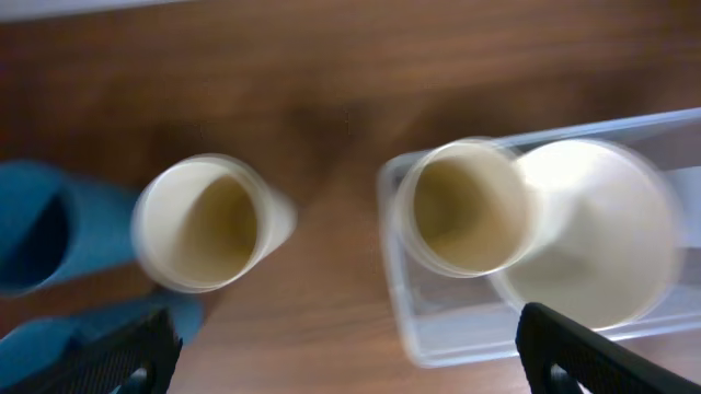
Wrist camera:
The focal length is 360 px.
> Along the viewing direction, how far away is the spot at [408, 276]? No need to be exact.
~40 centimetres
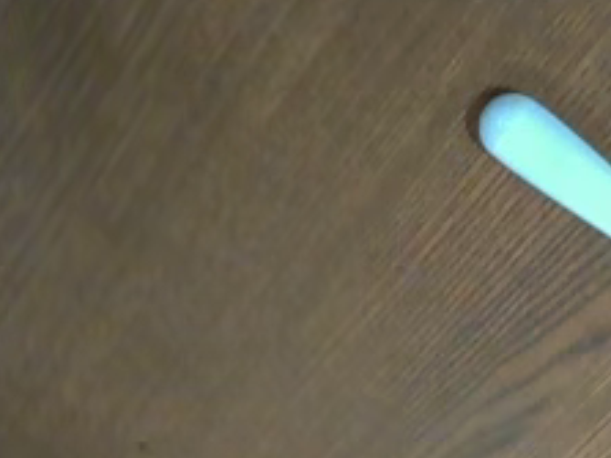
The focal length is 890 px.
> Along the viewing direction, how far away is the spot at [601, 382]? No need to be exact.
~29 centimetres
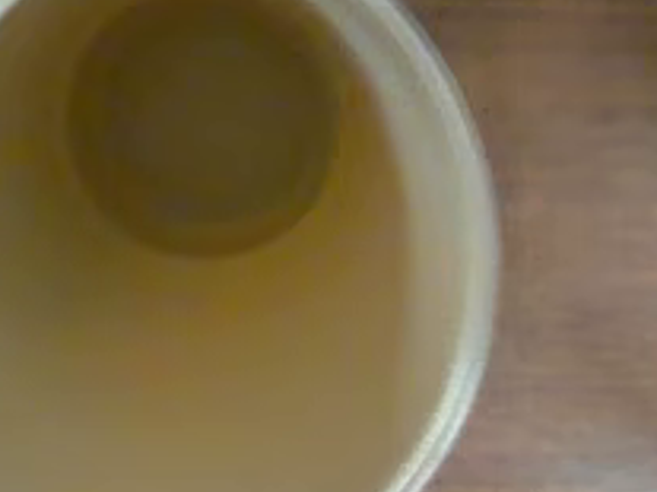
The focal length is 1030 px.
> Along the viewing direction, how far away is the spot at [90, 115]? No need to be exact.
~27 centimetres
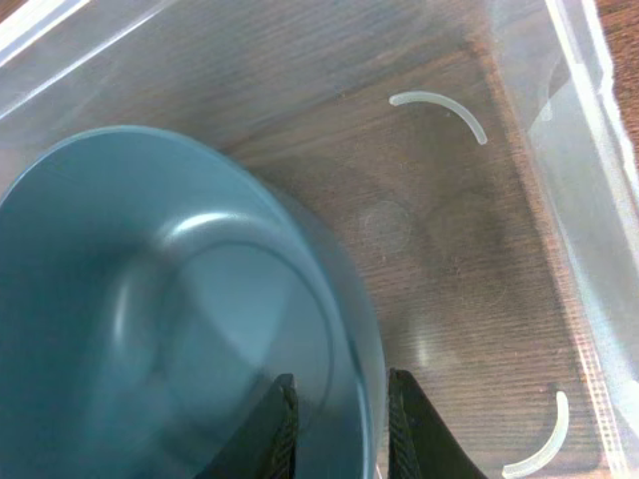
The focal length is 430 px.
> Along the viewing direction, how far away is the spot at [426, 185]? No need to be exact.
~16 centimetres
